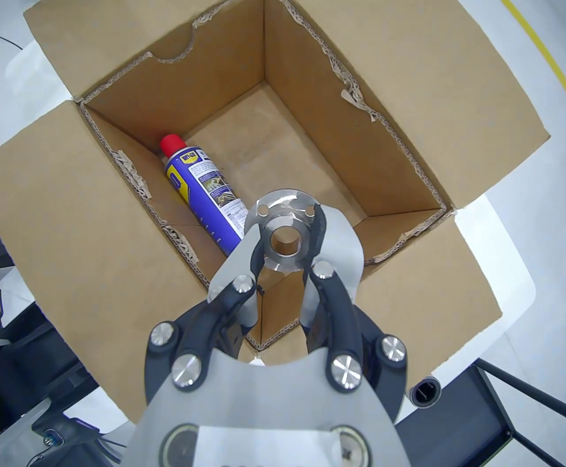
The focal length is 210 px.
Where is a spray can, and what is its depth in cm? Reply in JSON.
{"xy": [201, 186], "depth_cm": 27.5}
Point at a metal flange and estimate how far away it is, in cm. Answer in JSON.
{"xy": [283, 204], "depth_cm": 13.0}
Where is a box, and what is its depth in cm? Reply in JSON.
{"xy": [309, 88], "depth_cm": 25.9}
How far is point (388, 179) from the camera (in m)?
0.24
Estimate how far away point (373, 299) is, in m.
0.19
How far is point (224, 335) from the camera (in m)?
0.08
